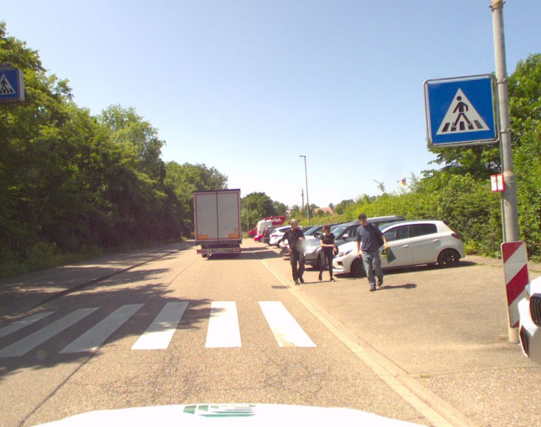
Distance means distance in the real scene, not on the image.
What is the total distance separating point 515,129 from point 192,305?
2131 cm

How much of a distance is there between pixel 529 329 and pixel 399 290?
624cm

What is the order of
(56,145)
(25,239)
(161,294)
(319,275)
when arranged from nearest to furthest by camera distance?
(161,294) → (319,275) → (25,239) → (56,145)

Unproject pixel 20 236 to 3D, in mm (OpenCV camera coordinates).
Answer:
(-12400, 1091, 20606)

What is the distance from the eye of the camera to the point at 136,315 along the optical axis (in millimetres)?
8112

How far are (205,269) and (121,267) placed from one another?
619cm

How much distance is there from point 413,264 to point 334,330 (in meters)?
7.38

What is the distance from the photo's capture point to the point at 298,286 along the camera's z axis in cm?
1245

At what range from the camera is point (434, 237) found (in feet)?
44.5

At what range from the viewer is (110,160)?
131 feet

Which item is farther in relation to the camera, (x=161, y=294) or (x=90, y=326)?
(x=161, y=294)

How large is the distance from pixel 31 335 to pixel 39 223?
2155 centimetres

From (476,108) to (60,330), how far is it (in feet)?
22.6

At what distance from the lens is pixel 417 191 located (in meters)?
23.4

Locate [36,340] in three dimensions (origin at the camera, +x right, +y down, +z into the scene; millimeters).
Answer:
(-3660, 1950, 6479)

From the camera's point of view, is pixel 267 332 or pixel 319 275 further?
pixel 319 275

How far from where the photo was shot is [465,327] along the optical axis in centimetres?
642

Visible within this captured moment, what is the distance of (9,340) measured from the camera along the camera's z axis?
657 centimetres

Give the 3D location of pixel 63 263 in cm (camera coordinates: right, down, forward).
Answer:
(-1168, 276, 2373)

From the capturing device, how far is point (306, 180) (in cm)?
4520

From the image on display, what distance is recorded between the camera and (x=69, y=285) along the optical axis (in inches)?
537

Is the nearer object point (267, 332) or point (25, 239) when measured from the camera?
point (267, 332)

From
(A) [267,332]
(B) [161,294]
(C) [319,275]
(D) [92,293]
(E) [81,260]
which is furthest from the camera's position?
(E) [81,260]
